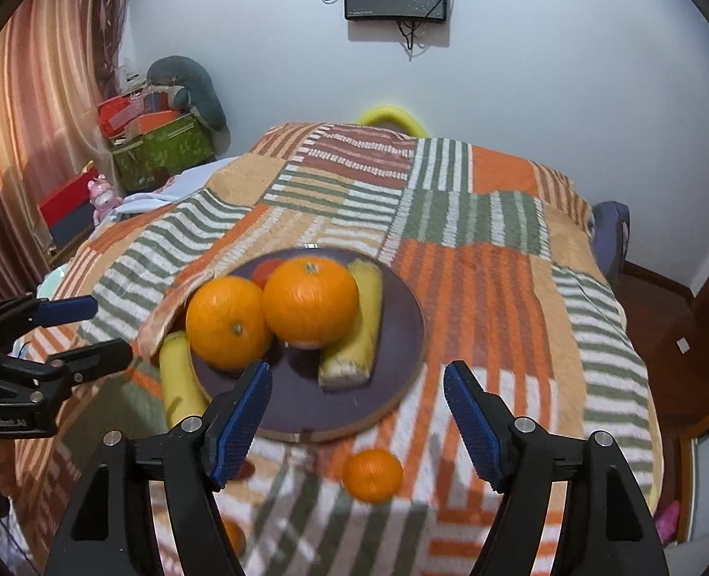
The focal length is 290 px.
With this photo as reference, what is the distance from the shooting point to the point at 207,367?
199 millimetres

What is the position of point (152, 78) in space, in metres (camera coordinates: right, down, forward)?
(-1.123, -1.171, 1.031)

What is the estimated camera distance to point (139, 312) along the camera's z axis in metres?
0.25

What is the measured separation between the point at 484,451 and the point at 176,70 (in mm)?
1735

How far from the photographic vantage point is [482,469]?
66mm

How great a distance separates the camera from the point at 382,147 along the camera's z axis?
0.50 meters

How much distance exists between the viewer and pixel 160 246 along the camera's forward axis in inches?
12.17

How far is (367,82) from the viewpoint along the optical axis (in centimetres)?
103.1

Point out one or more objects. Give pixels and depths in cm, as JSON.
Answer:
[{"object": "small mandarin", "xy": [372, 474], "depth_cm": 14.1}, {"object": "yellow banana", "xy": [176, 387], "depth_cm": 17.6}, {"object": "cloth-covered table", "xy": [484, 272], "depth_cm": 29.9}, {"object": "dark purple plate", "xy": [403, 339], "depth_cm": 22.6}, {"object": "grey cushion", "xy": [188, 91], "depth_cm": 107.3}]

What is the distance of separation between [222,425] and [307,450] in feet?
0.41

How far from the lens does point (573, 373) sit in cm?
19.7

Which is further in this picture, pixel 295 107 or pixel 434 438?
pixel 295 107

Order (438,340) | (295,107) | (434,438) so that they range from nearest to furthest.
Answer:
(434,438) → (438,340) → (295,107)

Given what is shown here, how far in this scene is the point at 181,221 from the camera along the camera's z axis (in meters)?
0.34

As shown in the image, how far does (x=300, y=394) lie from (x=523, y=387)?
0.17 m

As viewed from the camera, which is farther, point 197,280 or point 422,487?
point 197,280

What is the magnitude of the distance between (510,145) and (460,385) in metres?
1.29

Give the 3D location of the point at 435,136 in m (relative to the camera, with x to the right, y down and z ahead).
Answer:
(0.345, -0.653, 1.118)
